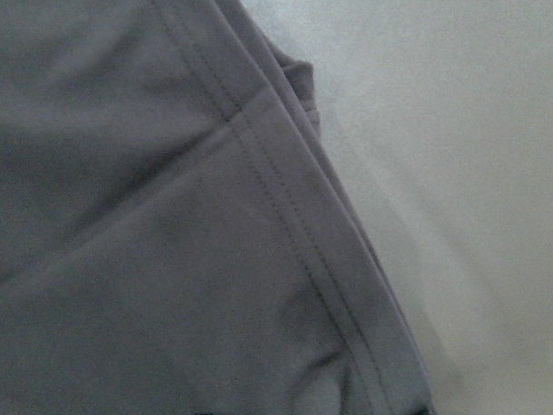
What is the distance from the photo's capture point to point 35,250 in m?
0.148

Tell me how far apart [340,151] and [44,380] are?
0.131 m

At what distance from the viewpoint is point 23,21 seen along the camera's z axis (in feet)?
0.519

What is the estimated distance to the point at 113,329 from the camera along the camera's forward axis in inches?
5.69

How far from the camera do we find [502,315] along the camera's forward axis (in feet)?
0.483

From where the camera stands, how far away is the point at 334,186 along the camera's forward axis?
15.0 centimetres

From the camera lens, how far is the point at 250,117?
0.151 metres

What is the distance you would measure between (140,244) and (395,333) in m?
0.092

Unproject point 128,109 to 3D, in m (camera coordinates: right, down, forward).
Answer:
(-0.054, -0.035, 0.151)

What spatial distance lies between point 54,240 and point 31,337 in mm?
34

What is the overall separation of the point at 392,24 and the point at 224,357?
13.8 centimetres

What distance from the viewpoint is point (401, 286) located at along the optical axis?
149mm

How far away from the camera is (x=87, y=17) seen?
0.157 metres

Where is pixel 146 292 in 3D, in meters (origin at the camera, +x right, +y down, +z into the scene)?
(-0.045, 0.029, 0.145)

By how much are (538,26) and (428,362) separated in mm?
134

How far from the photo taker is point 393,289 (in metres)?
0.149

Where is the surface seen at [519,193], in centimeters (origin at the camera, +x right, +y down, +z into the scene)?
(8.9, -0.5, 15.2)
